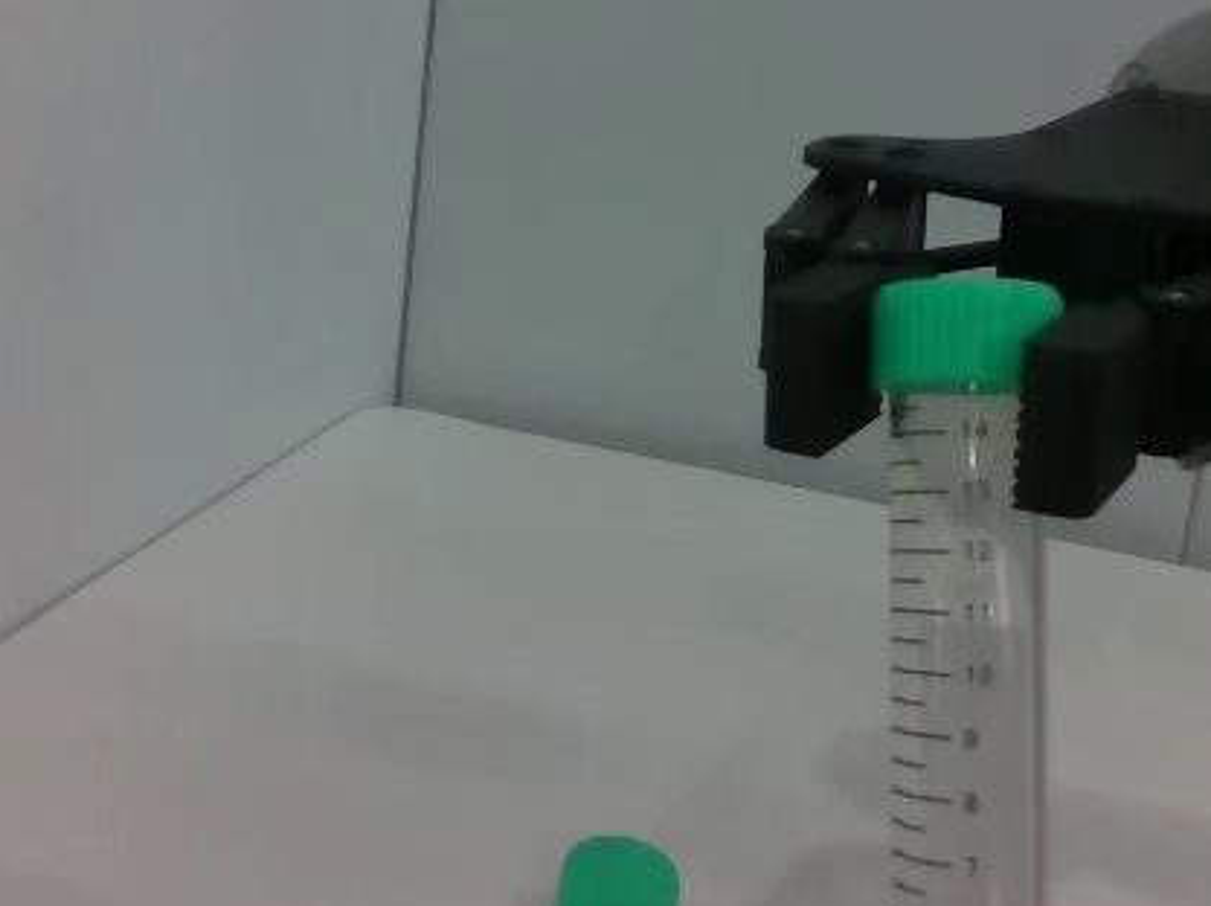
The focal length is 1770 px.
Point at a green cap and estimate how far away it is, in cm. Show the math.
Location: (617, 895)
Opposite edges: (559, 898), (678, 898)
Apparent span = 678 - 559 = 119 px
Real span ~ 2.0 cm
Depth = focal length * real span / apparent span = 1770 * 2.0 / 119 = 29.7 cm
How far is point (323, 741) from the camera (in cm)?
56.3
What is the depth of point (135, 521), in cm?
67.7
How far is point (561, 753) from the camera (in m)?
0.576
